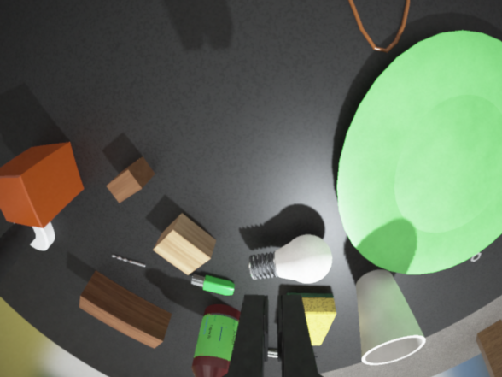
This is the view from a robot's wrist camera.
What is the fingertip distance to the plug? A rough figure will do.

about 18cm

What would it take, sideways and vertically, for the arm to point at the sponge @ [318, 314]? A rough figure will do.

right 5cm, down 13cm

How far is the block @ [131, 179] displaced vertically from the end effector's aim, in the end effector frame? A rough figure will do.

up 5cm

